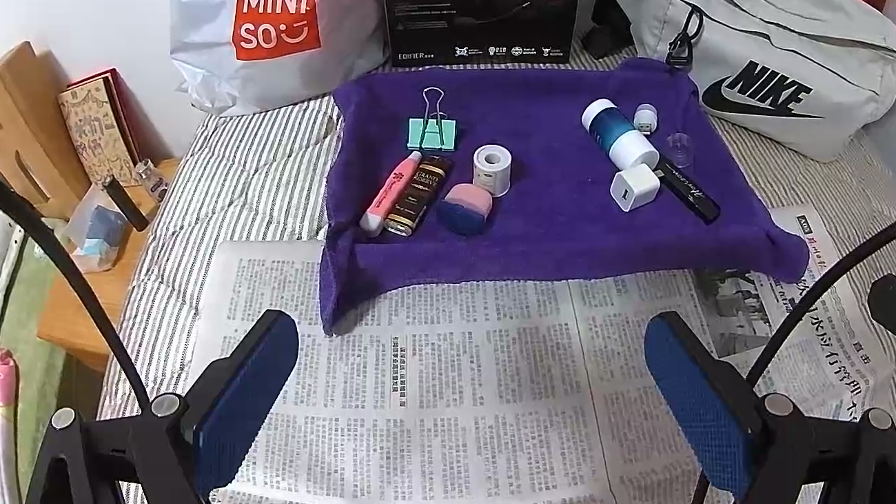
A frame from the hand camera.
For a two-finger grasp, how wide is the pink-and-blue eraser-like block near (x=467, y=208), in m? 0.036 m
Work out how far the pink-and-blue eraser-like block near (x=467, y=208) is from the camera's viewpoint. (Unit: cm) 30.3 cm
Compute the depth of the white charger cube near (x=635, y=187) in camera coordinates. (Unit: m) 0.308 m
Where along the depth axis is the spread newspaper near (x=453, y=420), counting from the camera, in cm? 22.3 cm
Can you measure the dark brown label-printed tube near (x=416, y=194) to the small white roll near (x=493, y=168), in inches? 2.4 in
